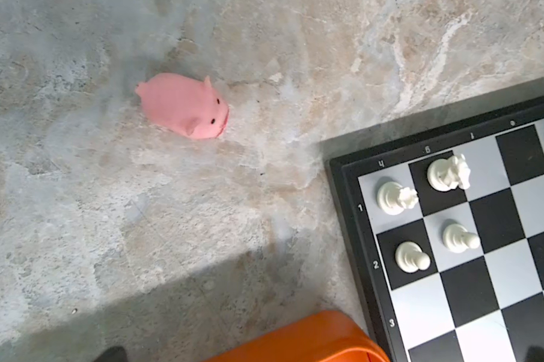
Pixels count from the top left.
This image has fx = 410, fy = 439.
Which way along the image's horizontal axis does the pink pig toy need to go to meet the white pawn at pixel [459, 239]? Reply with left or right.
right

I need the image direction: is the pink pig toy up or down from the white pawn in this shot?
up

Is the pink pig toy under 13 millimetres across?
no

